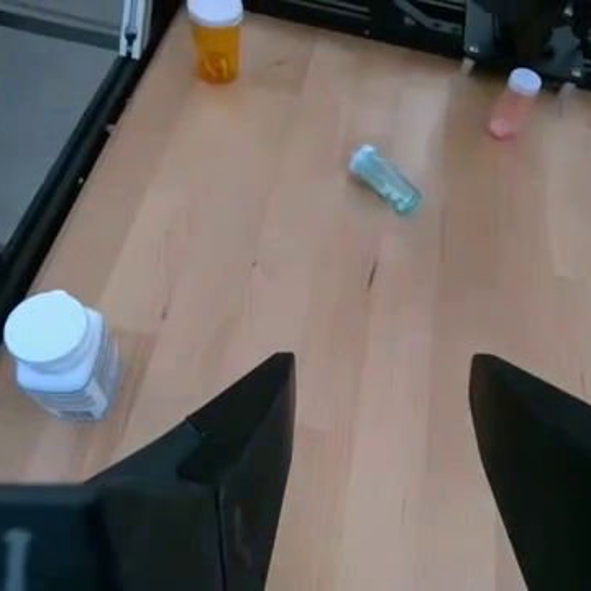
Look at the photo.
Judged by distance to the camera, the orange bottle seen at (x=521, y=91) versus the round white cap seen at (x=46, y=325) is farther.
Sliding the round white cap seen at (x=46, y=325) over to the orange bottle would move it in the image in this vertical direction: up.
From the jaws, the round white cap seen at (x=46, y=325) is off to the left as seen in the photo.
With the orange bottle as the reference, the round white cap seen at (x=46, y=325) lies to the left in the picture.
